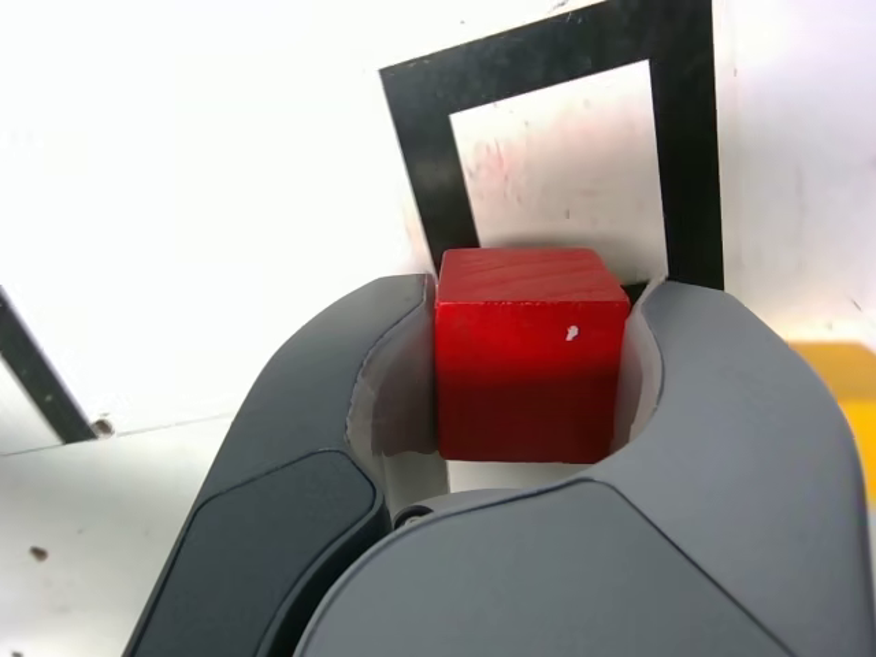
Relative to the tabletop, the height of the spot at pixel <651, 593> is 145mm.
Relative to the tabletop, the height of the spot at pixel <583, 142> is 0mm.
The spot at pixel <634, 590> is 144mm above the tabletop.
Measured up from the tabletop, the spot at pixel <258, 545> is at 137mm.
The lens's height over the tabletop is 181mm.
